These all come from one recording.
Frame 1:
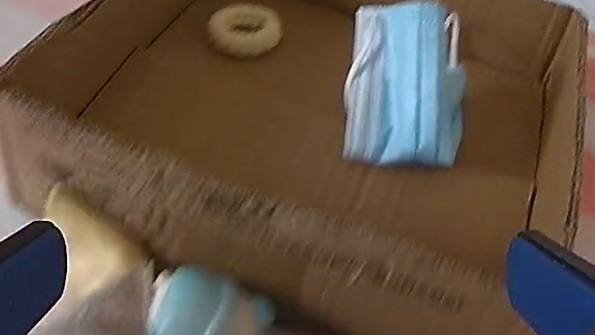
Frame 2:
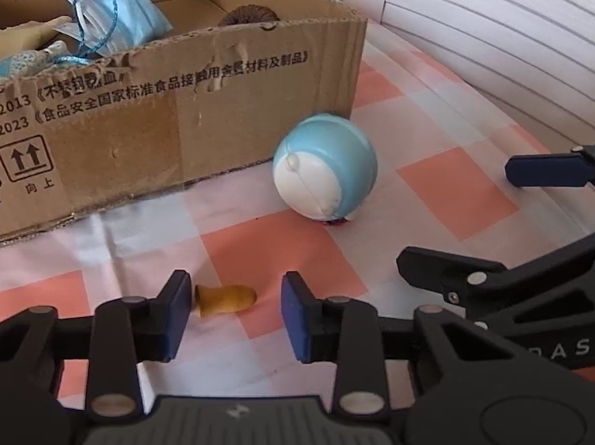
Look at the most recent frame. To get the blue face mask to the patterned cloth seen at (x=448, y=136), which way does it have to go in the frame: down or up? down
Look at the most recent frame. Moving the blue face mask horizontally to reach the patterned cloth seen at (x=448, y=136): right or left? right
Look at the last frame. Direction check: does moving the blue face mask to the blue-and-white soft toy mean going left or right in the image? right
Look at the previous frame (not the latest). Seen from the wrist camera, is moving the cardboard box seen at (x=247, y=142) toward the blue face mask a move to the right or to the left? right
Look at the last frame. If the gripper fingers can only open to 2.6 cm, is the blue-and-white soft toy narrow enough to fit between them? Nope.
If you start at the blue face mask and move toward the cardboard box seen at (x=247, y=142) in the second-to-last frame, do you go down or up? down
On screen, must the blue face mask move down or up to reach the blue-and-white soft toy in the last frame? down
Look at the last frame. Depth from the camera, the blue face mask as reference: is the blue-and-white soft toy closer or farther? closer
